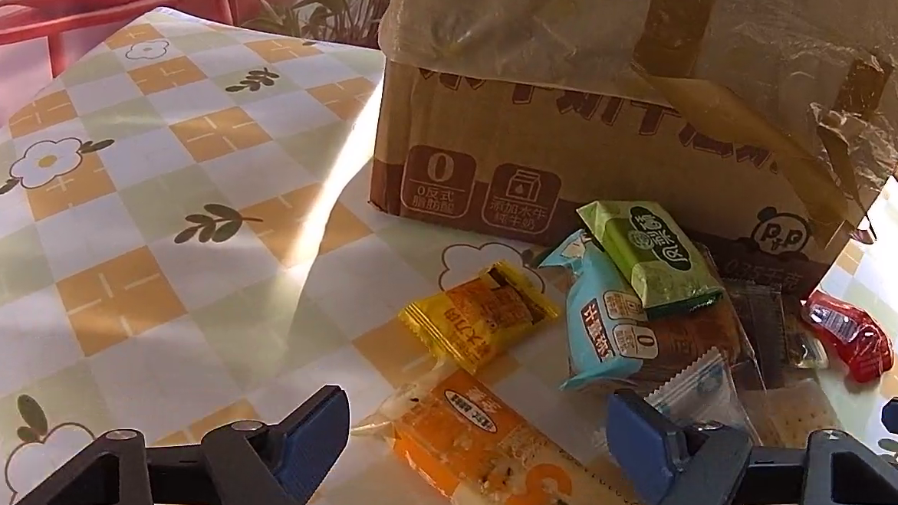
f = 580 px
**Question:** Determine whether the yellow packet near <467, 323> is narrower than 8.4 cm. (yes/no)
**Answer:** yes

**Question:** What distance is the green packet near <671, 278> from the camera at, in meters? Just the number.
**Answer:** 0.243

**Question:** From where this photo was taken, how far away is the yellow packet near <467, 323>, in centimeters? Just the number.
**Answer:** 25.8

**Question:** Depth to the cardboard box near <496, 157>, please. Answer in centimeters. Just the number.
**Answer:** 28.4

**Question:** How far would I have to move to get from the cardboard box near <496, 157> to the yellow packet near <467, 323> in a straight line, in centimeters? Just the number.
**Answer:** 8.5

